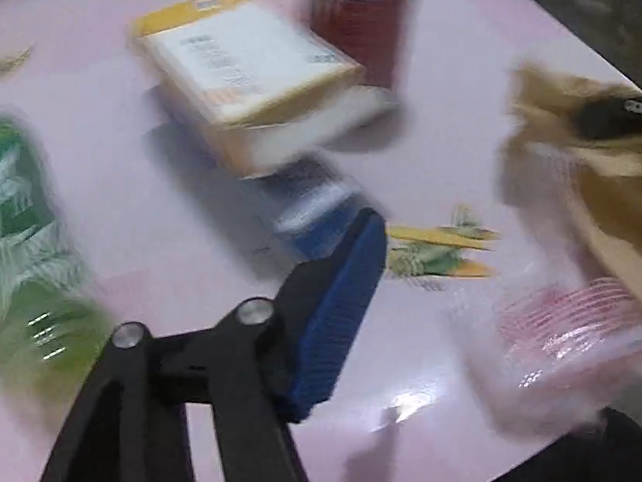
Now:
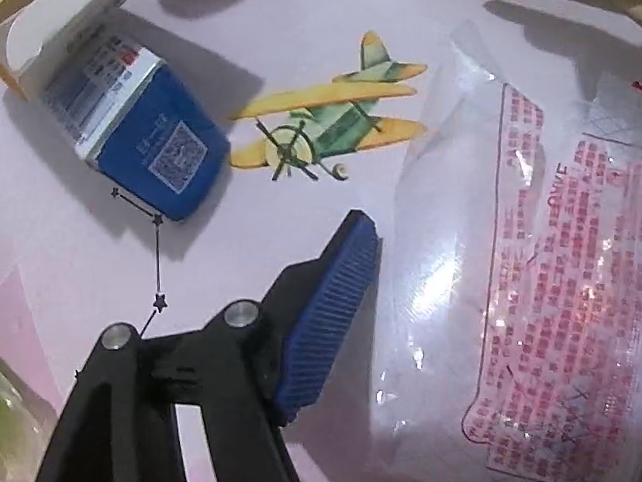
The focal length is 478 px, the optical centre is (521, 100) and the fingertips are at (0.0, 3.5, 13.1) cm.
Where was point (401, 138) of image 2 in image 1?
[478, 275]
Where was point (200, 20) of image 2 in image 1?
[346, 155]
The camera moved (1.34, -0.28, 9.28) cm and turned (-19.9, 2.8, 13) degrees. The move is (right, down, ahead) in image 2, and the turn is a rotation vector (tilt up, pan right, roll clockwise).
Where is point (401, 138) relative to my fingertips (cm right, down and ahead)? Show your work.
Same point in image 1: (478, 275)
Lens distortion: small
With the camera's turn undone = (478, 275) rotated by (19.9, -2.8, -13) degrees = (478, 111)
Shift in x = 478 - 401 = 77 px
Pixels from centre = 478 - 521 = -43 px
Depth = (focal length * move right - pixels from centre * move ahead) / shift = (478 * 1.34 - (-43) * 9.28) / 77 = (640.52 - (-399.04)) / 77 = 1039.56 / 77 = 13.5 cm
Right of the camera = (x - centre x) * depth / focal length = (401 - 521) * 13.5 / 478 = -3.4 cm
Down from the camera = (y - centre y) * depth / focal length = (138 - 100) * 13.5 / 478 = 1.1 cm
Offset = (right, down, depth) - fingertips = (-3.4, 1.1, 13.5) - (0.0, 3.5, 13.1) = (-3.4, -2.4, 0.4) cm
Between the fingers? no
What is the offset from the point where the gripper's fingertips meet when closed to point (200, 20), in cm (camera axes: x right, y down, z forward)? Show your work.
Same point in image 1: (346, 155)
Lens distortion: too large to triangulate
Depth by eye ~ 15.5 cm
Right of the camera ~ -12.6 cm
Down from the camera ~ -3.1 cm
Offset = (right, down, depth) - fingertips = (-12.6, -3.1, 15.5) - (0.0, 3.5, 13.1) = (-12.6, -6.6, 2.4) cm
Between the fingers? no
